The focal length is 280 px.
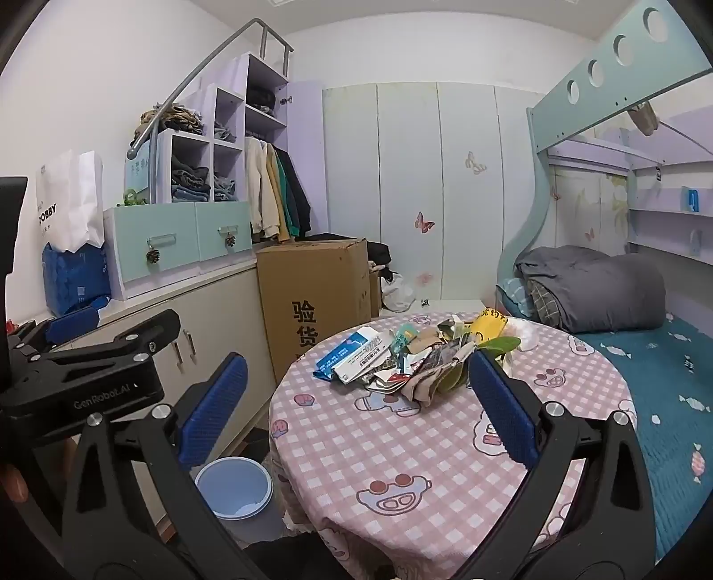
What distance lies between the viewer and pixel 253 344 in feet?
3.82

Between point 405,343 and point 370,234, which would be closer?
point 405,343

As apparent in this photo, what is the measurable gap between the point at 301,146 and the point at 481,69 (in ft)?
4.47

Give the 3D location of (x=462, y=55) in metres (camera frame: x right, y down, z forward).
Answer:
(0.721, -1.516, 1.348)

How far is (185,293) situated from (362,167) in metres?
1.31

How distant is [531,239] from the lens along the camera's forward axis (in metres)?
1.50

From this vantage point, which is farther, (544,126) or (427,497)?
(544,126)

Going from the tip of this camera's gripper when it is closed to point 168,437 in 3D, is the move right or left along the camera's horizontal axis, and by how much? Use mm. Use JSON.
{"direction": "left", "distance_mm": 55}

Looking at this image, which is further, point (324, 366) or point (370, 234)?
point (370, 234)

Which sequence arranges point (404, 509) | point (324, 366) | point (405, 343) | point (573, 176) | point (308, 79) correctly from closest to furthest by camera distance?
point (404, 509) < point (324, 366) < point (405, 343) < point (573, 176) < point (308, 79)

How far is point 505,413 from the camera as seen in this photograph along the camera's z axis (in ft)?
0.25

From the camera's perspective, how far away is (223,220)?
1.08 m

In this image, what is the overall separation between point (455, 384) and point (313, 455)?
215 mm

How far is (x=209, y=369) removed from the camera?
87.3 centimetres

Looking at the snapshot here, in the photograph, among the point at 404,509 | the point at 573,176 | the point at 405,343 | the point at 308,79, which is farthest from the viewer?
the point at 308,79

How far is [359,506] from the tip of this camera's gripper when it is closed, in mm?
175

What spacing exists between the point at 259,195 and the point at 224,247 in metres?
0.33

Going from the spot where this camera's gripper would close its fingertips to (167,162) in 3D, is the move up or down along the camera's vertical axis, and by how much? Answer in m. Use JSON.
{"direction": "up", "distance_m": 0.448}

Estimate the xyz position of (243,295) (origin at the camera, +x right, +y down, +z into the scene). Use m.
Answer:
(-0.498, 0.090, 1.116)

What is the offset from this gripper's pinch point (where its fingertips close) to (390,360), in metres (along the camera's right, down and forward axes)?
(0.047, 0.093, 0.270)

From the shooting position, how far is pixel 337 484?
206 mm

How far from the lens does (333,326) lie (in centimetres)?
115.6

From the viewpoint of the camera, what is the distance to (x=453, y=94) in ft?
4.72

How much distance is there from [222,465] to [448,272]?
158.8cm

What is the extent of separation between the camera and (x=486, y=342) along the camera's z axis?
35.8 centimetres

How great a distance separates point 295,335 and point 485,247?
1247 mm

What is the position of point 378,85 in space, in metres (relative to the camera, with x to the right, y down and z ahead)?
(0.133, -1.267, 1.531)
